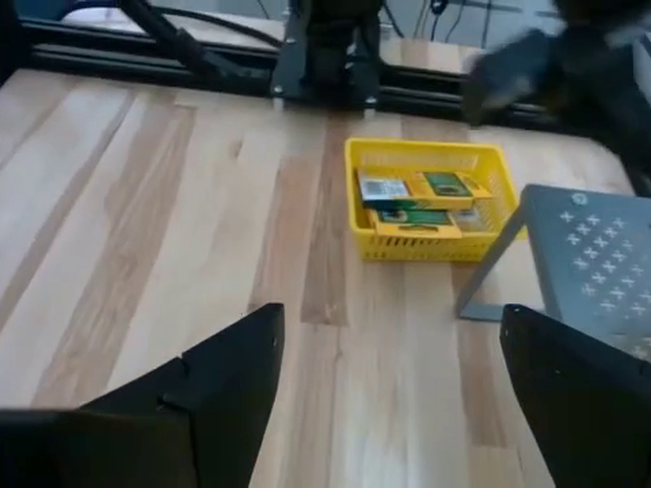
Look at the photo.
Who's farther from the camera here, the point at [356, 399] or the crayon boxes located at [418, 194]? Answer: crayon boxes located at [418, 194]
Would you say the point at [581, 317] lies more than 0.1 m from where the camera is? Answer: yes
